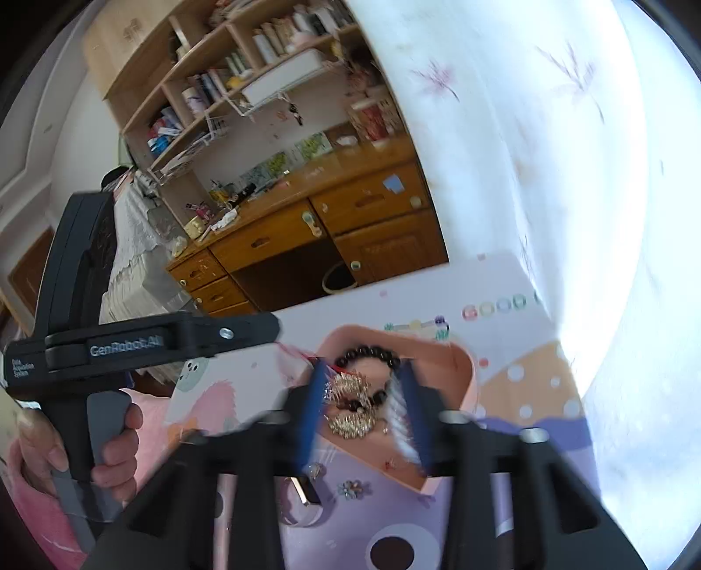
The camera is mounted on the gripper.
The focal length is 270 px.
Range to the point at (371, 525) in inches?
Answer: 7.9
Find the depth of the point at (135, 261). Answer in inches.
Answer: 43.6
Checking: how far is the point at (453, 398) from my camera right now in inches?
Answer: 10.7
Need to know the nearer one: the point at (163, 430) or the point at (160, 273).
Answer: point at (163, 430)
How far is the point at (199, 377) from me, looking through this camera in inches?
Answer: 18.9
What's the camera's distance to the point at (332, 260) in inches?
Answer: 52.8
